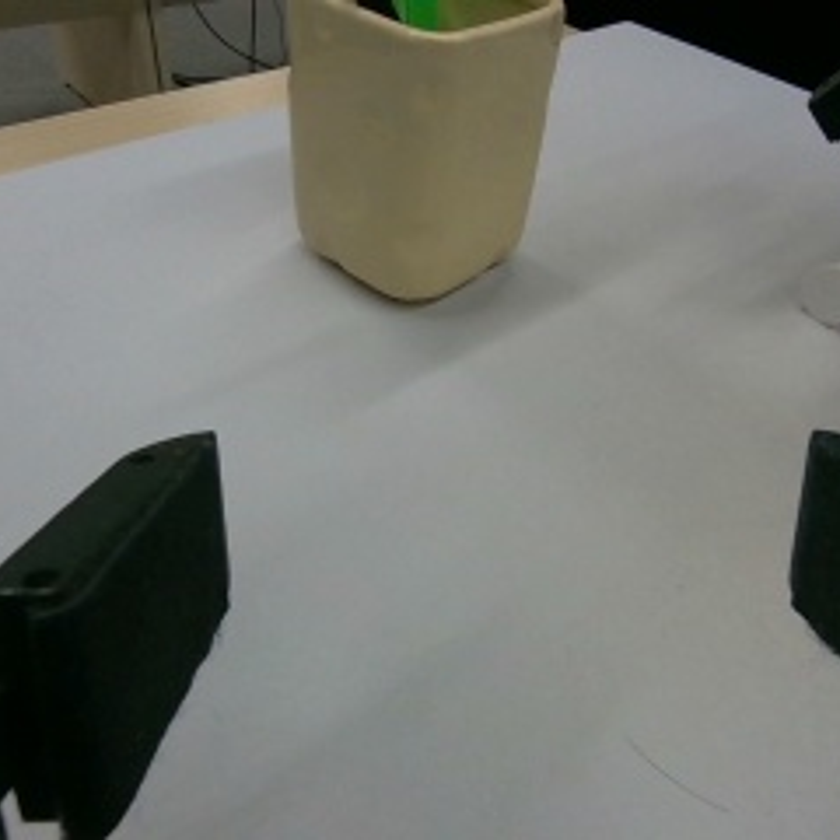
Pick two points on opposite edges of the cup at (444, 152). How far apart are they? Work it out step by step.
Actual size ≈ 9.8 cm
Edge pixels: (292, 152), (537, 152)
Size in the image = 537 - 292 = 245 px
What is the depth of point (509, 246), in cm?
33.9
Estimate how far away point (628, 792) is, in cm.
18.6
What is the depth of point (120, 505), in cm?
7.6
